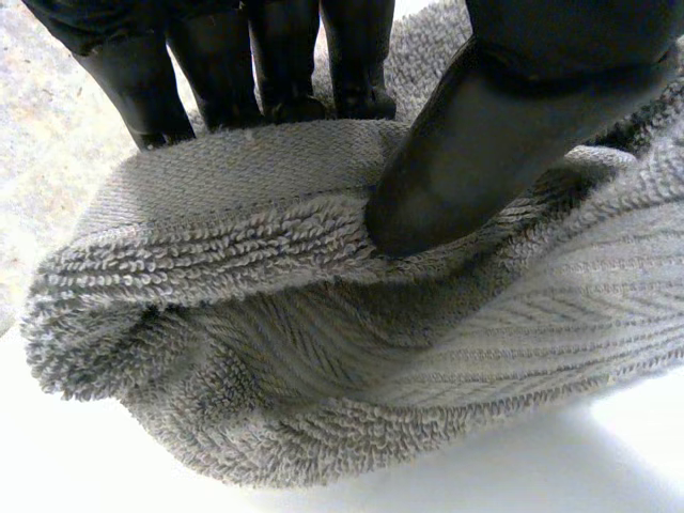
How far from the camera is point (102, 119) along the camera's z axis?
51.4cm

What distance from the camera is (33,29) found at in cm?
46.0

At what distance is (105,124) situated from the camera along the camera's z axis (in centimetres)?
51.7

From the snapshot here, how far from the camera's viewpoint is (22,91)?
469mm

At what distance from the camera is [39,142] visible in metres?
0.489

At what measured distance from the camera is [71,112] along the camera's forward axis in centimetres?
49.7

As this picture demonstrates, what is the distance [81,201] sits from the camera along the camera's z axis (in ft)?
1.731

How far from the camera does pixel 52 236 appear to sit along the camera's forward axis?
522 millimetres
